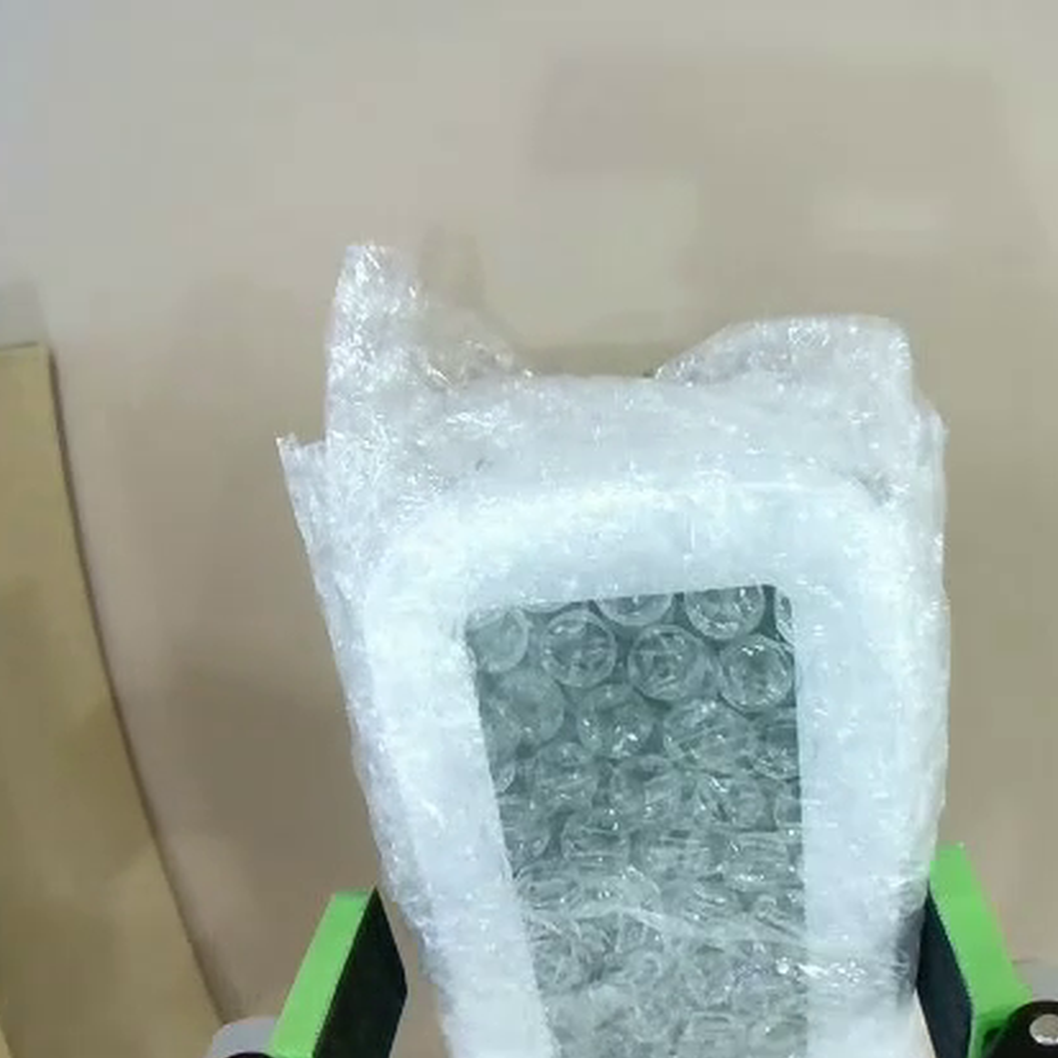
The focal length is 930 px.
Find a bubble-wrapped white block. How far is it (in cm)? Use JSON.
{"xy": [598, 587], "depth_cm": 10.8}
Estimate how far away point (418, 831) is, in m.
0.122
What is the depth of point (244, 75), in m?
0.141
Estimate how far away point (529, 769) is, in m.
0.117
